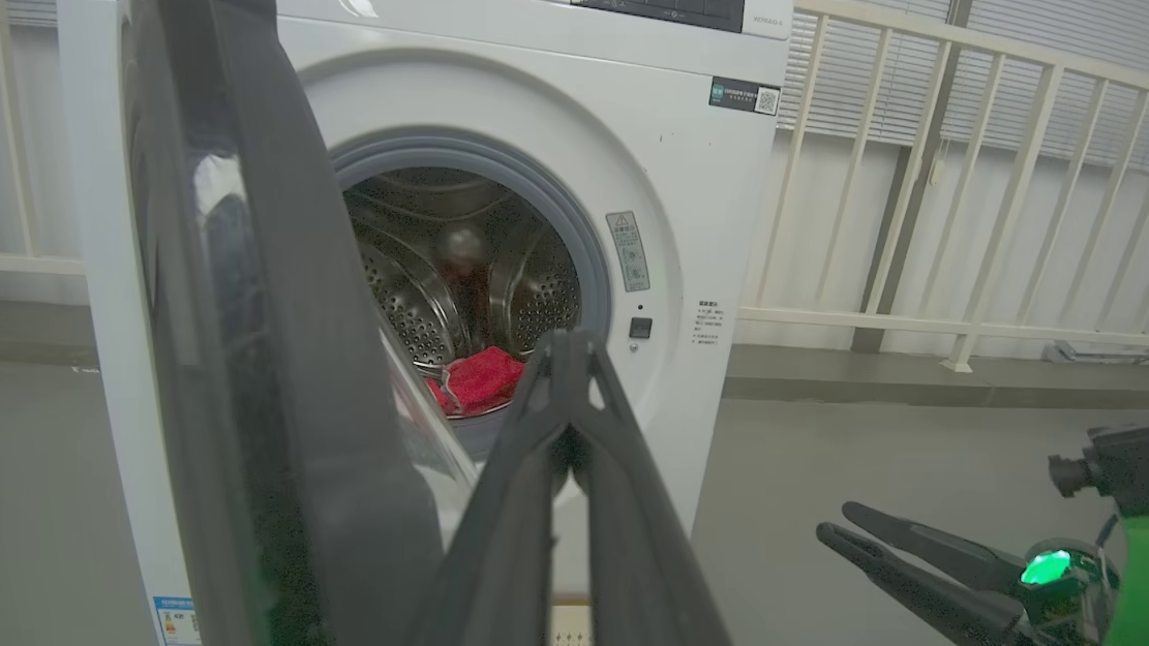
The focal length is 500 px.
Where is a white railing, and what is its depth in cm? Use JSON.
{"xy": [974, 327], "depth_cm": 163.6}
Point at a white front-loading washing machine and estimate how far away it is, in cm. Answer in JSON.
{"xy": [542, 68], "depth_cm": 41.5}
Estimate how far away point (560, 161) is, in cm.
46.0
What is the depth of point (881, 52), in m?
1.361
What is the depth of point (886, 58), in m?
1.400
